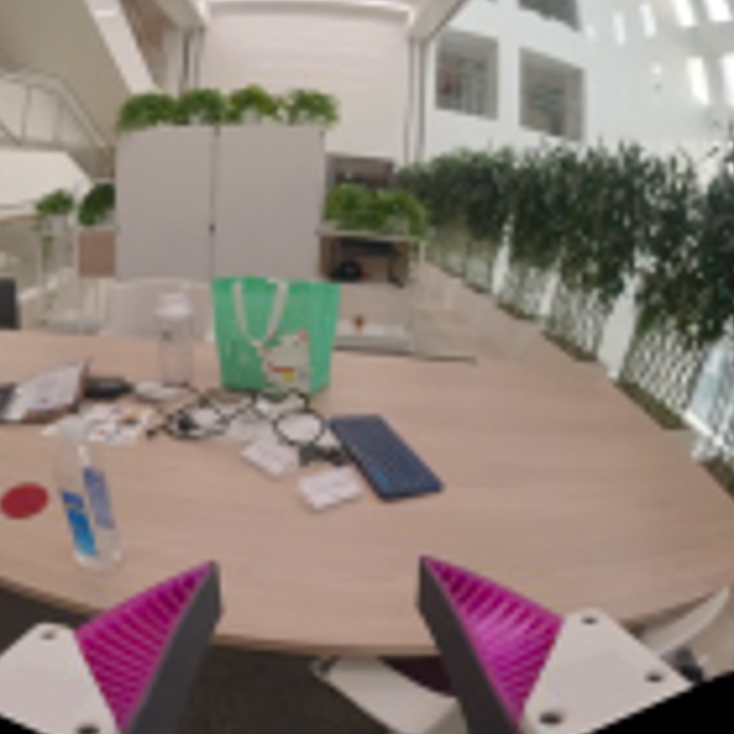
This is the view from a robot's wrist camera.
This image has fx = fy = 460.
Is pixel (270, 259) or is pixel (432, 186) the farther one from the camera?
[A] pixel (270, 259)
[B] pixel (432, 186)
B
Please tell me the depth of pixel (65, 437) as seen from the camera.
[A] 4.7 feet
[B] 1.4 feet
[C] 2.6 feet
B
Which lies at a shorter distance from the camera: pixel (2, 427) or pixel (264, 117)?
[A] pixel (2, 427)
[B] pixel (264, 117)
A
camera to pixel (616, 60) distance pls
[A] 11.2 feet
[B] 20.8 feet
A
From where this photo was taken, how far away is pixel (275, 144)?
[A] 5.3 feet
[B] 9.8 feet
B
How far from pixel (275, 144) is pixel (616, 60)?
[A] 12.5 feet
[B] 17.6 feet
A
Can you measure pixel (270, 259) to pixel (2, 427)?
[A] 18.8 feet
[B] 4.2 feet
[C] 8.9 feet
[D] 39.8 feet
C
